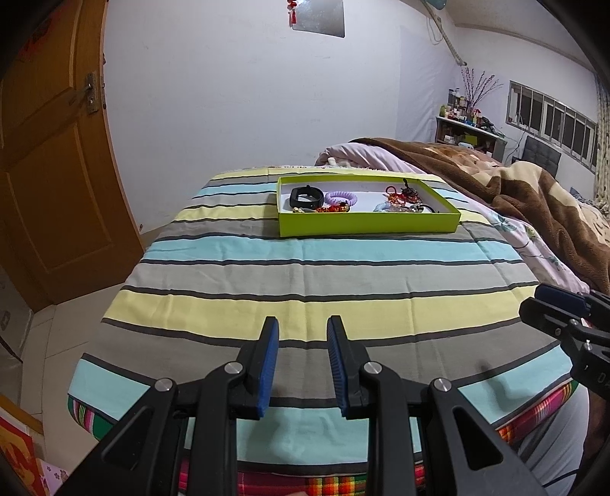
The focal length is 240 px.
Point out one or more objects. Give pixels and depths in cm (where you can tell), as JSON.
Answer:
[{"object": "black band", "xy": [305, 196]}, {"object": "lime-green box", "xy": [368, 224], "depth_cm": 29.3}, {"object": "purple spiral ring", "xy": [341, 197]}, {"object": "brown blanket", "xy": [515, 183]}, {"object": "striped cloth", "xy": [305, 274], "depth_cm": 24.5}, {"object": "wooden door", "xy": [45, 172]}]

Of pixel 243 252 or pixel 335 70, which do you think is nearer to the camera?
pixel 243 252

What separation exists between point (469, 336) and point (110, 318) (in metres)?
0.367

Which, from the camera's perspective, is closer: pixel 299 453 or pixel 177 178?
pixel 299 453

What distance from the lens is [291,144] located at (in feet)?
4.377

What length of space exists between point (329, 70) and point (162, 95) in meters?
1.011

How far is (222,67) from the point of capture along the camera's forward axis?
33.95 inches

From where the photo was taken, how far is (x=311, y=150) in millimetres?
1425

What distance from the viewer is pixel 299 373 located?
159mm

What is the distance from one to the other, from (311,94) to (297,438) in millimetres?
1570

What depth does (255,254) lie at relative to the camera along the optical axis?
271mm

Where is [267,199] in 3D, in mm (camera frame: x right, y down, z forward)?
(-59, -108, 392)

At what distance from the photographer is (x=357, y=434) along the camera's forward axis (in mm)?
119

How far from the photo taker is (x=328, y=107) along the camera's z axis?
4.219 feet

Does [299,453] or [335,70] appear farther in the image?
[335,70]

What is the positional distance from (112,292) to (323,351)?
118.8 cm

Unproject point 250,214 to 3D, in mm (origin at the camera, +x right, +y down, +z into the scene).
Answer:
(-79, -74, 352)

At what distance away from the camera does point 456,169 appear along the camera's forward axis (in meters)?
0.639
